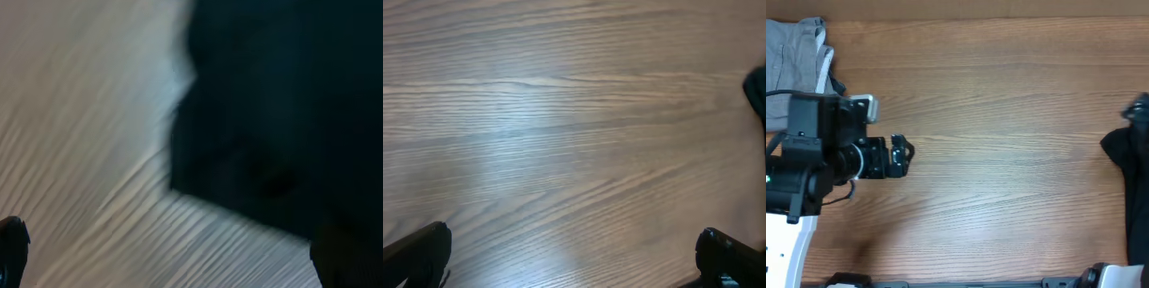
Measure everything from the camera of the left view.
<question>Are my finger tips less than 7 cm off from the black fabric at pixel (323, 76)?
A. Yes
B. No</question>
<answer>B</answer>
